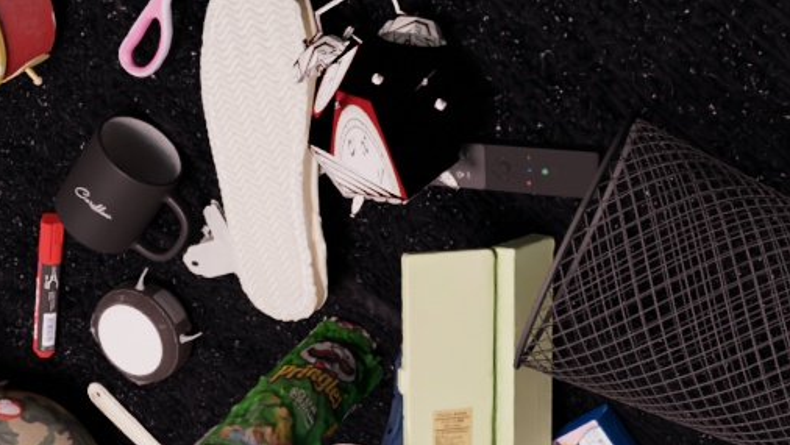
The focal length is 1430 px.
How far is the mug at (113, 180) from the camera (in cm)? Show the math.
Edges: (119, 116), (119, 254)
True span ≈ 11.4 cm
Apparent span = 254 − 116 = 138 px
Distance from the camera = focal length × true span / apparent span = 1430 × 11.4 / 138 = 118.1 cm
